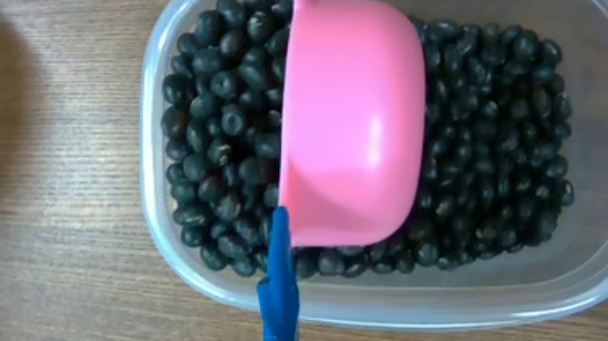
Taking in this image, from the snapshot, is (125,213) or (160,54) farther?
(125,213)

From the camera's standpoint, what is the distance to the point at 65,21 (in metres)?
0.263

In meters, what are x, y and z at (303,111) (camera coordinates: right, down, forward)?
(0.000, -0.015, 0.138)

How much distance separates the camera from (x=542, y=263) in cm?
17.8

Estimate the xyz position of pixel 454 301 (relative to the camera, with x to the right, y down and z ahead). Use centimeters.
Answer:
(4.6, 4.0, 16.1)

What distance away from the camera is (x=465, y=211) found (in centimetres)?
19.4

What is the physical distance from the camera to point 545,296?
0.156 m

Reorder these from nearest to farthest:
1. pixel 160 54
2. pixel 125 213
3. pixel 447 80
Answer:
pixel 160 54 → pixel 447 80 → pixel 125 213

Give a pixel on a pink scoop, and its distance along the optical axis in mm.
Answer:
(355, 124), 138 mm

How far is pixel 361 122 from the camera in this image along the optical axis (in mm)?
138

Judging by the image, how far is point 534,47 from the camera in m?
0.192

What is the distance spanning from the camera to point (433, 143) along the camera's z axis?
0.195m

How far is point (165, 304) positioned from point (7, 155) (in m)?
0.113

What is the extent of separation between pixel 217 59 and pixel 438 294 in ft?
0.338

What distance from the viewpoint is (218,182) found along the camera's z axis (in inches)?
6.78

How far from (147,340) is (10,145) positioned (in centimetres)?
12.1

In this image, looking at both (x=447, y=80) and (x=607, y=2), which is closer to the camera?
(x=607, y=2)
